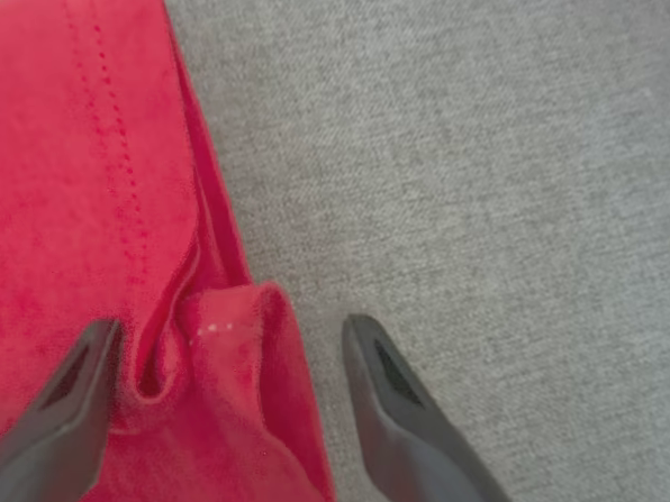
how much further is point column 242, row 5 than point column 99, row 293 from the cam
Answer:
around 2.6 centimetres
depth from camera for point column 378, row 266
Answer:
around 11.6 centimetres
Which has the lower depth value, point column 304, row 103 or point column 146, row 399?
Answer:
point column 146, row 399
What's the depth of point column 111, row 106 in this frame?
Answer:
around 10.6 centimetres
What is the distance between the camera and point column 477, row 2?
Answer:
around 13.4 centimetres
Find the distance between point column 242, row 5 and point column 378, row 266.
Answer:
around 6.4 centimetres
